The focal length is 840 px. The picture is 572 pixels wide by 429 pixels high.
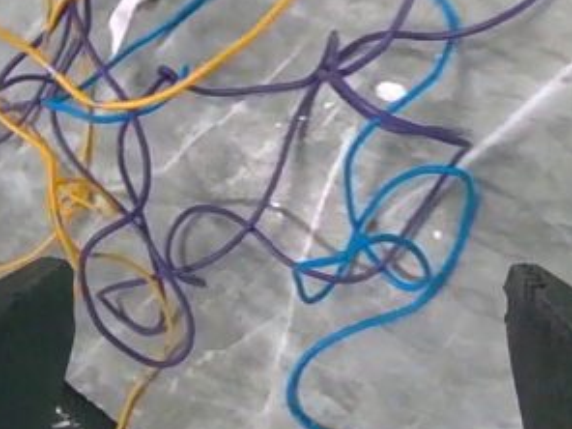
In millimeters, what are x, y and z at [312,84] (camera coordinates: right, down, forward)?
(7, -35, 223)

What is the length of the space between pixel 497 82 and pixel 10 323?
129 mm

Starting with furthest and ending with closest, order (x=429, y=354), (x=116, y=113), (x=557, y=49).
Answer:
1. (x=116, y=113)
2. (x=429, y=354)
3. (x=557, y=49)

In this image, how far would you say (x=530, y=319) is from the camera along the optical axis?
0.433 feet

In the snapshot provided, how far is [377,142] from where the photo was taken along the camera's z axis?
21.7 cm

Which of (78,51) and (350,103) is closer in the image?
(350,103)

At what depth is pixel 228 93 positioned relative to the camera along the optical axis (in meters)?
0.23

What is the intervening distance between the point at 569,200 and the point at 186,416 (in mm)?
131

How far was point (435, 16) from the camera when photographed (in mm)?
206

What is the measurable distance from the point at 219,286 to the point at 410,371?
61 mm

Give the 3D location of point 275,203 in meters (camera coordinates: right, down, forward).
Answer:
(-0.003, -0.003, 0.233)

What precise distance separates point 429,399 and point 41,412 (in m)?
0.11

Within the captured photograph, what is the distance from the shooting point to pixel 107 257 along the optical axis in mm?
264

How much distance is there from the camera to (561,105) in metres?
0.19

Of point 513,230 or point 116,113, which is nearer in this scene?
point 513,230

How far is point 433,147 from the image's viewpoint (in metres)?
0.21

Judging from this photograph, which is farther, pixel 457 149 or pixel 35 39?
pixel 35 39

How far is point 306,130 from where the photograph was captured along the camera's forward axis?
8.90 inches

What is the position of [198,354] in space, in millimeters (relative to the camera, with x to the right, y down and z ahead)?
(-26, 41, 252)

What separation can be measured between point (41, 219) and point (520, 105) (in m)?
0.16

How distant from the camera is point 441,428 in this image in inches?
8.63

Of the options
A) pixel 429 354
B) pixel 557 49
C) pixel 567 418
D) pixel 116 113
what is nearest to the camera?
pixel 567 418

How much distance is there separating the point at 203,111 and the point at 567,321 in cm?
14.9
